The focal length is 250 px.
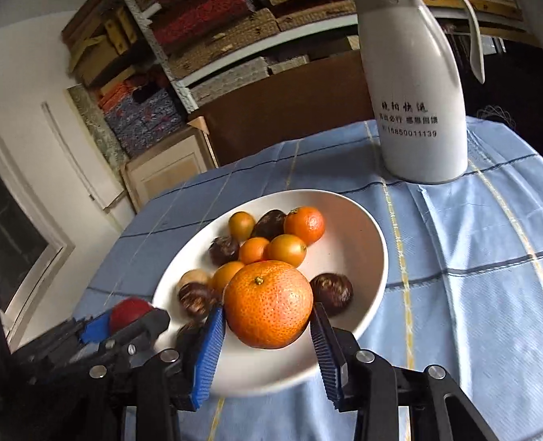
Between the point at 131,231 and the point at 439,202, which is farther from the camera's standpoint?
the point at 131,231

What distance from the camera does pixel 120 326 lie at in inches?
5.89

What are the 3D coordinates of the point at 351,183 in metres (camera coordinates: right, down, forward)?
(0.117, -0.056, 0.350)

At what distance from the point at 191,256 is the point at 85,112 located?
1503mm

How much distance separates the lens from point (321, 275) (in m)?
0.21

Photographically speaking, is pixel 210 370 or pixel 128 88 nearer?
pixel 210 370

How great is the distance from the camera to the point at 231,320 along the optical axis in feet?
0.37

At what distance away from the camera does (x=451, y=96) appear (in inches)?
8.32

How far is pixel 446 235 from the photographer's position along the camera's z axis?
0.21 metres

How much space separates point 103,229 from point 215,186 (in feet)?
3.61

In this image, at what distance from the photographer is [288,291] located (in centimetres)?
11.5

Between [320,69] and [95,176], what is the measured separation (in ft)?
4.37

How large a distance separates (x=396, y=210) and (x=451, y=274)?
0.370 feet

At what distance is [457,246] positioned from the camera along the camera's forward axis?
19.6 centimetres

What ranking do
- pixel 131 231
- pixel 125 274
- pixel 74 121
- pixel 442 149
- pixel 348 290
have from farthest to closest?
pixel 74 121
pixel 131 231
pixel 125 274
pixel 442 149
pixel 348 290

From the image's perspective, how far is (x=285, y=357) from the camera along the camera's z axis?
180 mm

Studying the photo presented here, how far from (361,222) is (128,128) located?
1.55m

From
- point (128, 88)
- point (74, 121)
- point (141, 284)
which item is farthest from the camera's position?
point (128, 88)

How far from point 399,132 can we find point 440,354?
25.7 cm

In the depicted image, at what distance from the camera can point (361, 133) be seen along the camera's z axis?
0.47 m

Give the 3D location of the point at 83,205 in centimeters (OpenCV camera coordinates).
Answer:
(-106.2, -11.7, 111.2)

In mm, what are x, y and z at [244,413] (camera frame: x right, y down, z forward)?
(-22, 156, 156)

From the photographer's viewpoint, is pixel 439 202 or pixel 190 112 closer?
pixel 439 202
